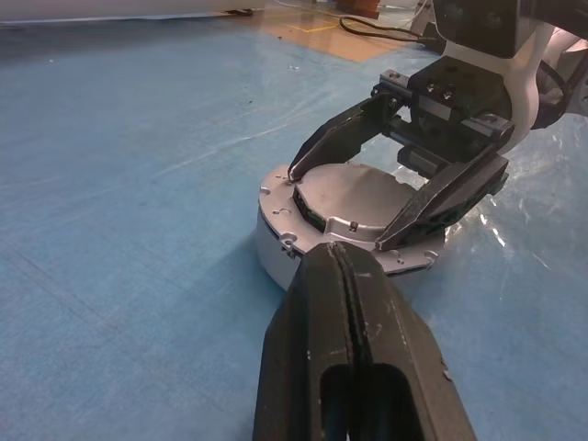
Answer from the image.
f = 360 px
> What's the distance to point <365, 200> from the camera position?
168 mm.
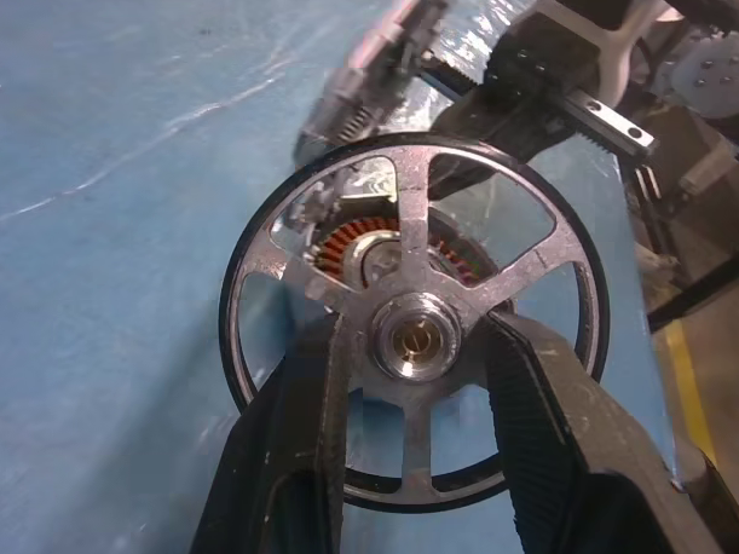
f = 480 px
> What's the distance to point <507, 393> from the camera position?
79 mm.
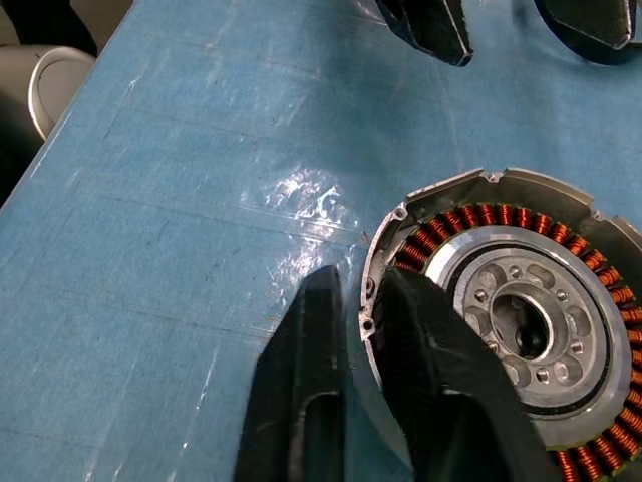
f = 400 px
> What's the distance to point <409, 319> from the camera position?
75 mm.
